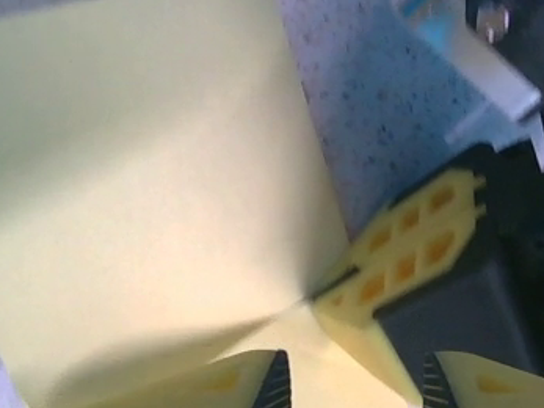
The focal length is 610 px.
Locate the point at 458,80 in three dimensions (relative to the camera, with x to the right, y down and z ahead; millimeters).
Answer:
(66, -44, 209)

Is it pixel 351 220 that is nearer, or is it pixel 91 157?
pixel 91 157

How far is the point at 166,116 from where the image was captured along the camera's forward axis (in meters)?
0.169

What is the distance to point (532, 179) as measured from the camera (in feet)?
0.471

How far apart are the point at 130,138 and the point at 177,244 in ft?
0.103

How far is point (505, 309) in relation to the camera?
13.8 centimetres

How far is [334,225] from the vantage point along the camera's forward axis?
193 mm

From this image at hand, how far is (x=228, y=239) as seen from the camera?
179 mm

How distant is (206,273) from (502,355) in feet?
0.271

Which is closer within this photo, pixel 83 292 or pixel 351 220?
pixel 83 292

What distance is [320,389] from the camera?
0.195 meters

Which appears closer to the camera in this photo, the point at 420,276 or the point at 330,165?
the point at 420,276

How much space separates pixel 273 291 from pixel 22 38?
9.6 centimetres

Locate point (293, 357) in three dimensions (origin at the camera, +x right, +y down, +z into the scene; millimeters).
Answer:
(7, 46, 191)

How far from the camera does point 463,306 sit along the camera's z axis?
0.141 m

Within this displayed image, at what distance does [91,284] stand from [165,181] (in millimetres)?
32

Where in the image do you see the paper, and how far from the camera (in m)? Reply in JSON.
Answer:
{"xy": [113, 173], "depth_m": 0.165}

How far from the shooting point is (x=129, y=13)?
0.163 m
